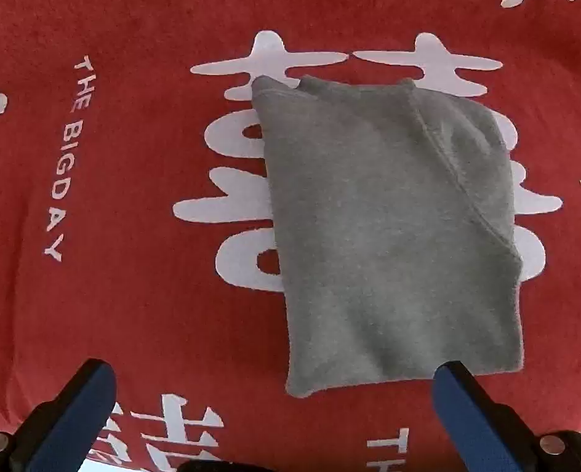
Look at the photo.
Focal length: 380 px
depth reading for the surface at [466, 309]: 26.1 cm
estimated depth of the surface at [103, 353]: 32.3 cm
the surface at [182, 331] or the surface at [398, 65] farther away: the surface at [398, 65]
